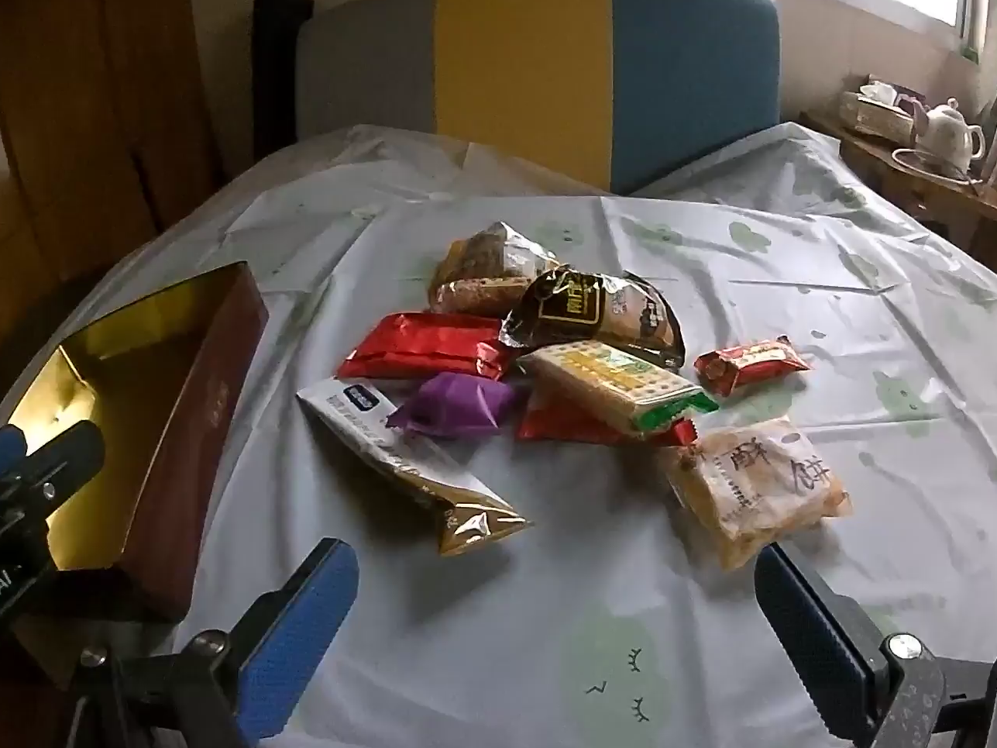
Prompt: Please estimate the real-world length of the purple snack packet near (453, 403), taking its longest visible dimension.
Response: 52 millimetres.

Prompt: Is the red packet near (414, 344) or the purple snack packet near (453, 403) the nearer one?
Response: The purple snack packet.

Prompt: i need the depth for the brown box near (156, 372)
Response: 301 millimetres.

